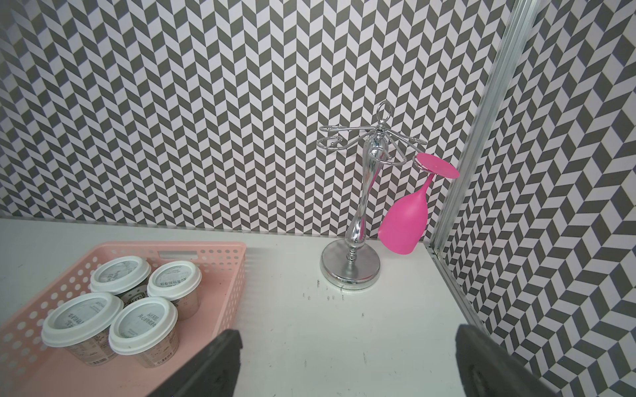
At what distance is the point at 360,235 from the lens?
501 mm

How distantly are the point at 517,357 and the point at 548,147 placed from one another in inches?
14.64

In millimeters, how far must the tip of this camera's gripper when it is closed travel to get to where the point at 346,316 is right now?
375

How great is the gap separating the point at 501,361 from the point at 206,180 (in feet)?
2.022

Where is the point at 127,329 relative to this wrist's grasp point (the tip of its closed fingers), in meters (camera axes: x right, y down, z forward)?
(-0.278, 0.100, 0.200)

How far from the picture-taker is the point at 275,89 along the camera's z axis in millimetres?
467

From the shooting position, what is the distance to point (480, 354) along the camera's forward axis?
7.5cm

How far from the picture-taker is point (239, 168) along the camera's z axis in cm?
54.3

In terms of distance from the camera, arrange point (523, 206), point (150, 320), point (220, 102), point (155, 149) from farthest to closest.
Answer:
point (155, 149), point (220, 102), point (523, 206), point (150, 320)

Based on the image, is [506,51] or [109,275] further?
[506,51]

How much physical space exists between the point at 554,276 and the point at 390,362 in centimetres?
30.5

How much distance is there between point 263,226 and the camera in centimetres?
61.8

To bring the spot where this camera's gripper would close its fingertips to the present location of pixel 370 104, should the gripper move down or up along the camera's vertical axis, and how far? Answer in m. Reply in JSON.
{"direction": "up", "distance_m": 0.265}

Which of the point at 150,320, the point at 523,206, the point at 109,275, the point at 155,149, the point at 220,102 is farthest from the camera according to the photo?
the point at 155,149

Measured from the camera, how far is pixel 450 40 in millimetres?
446

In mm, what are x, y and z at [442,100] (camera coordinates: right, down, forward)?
(244, -224, 496)

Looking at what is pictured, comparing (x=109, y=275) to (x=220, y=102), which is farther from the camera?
(x=220, y=102)

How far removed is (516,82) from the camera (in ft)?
1.511

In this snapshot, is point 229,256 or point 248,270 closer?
point 229,256

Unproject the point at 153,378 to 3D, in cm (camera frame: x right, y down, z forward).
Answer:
(-25.4, 22.5, 31.3)

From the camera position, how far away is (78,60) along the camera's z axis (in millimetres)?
428

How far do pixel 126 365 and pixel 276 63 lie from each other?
1.748 feet

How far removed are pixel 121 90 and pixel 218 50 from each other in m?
0.222

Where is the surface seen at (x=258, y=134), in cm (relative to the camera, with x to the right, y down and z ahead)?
(-16.9, -15.6, 51.0)

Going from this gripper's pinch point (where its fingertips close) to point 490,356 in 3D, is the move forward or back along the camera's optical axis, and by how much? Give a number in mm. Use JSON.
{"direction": "back", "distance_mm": 23}

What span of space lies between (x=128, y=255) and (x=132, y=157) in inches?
9.41

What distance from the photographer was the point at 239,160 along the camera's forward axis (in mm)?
534
